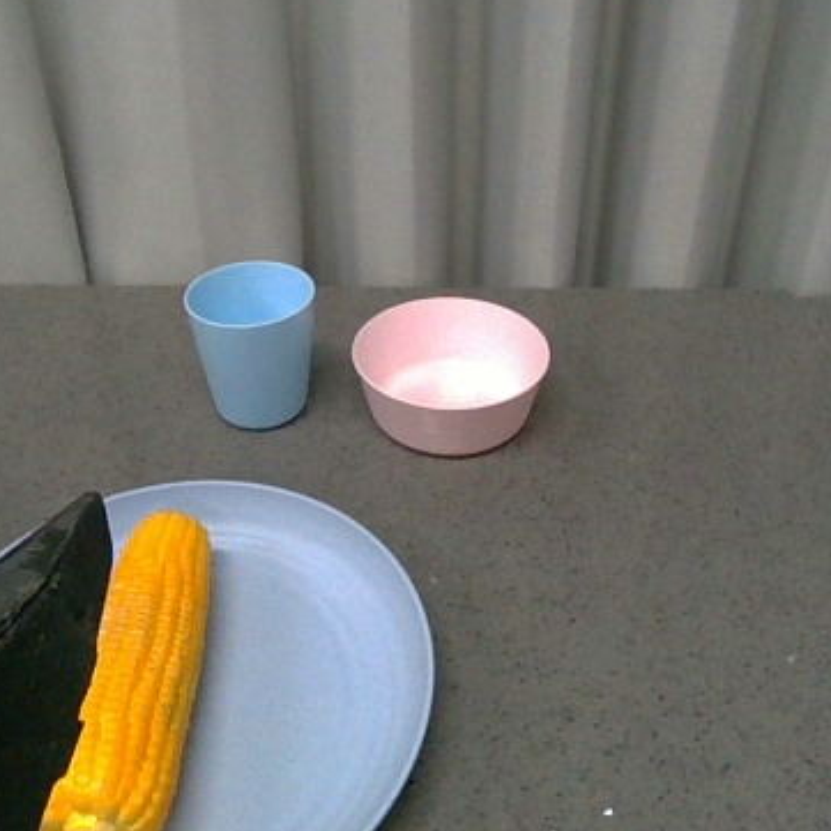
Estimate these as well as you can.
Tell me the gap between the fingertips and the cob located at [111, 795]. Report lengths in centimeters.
27.7 cm in a straight line.

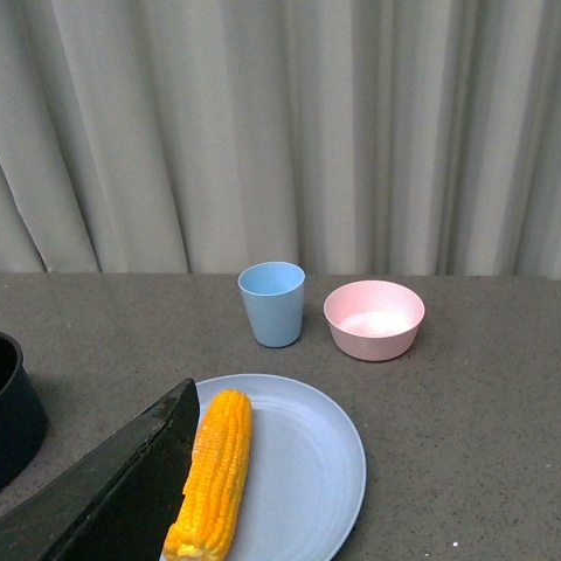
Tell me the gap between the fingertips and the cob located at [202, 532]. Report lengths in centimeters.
27.4 cm in a straight line.

